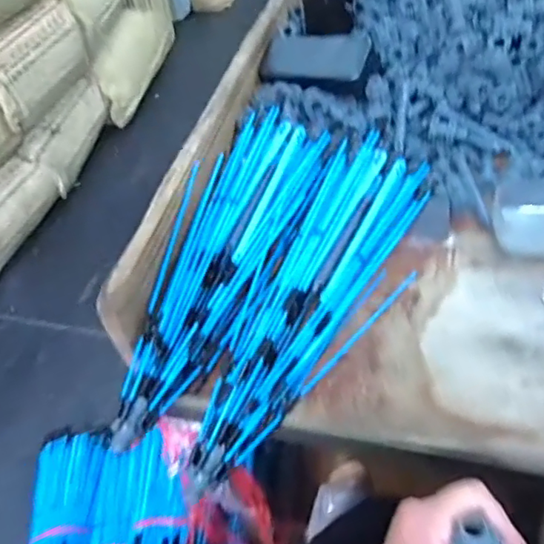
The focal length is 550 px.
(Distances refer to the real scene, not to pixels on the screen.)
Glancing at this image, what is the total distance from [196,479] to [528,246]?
1.092 feet

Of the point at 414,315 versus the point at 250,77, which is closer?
the point at 414,315

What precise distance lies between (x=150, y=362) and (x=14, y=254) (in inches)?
54.33

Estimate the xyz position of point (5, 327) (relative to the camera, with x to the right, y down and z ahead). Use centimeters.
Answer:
(-68.0, 13.3, 150.0)

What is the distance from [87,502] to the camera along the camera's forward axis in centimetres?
93.0

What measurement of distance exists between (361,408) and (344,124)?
0.972 feet

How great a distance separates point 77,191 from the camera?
6.000 feet

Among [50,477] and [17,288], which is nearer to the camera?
[50,477]

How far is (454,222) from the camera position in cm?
50.8

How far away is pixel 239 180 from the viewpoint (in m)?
0.480

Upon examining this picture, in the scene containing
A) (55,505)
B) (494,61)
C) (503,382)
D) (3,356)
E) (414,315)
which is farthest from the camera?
(3,356)

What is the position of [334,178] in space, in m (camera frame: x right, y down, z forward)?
(0.056, -0.083, 0.472)

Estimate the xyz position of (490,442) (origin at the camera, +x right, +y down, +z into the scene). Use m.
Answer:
(0.157, 0.120, 0.397)

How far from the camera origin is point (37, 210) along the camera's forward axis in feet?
5.526

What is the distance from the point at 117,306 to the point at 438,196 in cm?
30.2

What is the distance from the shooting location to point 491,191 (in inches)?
19.94

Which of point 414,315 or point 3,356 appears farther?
point 3,356

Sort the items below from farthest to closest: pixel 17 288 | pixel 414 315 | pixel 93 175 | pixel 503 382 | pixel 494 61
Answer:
pixel 93 175
pixel 17 288
pixel 494 61
pixel 414 315
pixel 503 382

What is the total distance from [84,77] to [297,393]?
5.474ft

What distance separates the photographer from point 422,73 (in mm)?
566

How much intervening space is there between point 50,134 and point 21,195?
213mm

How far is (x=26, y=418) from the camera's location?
1.501 metres

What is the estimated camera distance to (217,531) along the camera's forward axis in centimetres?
76.1
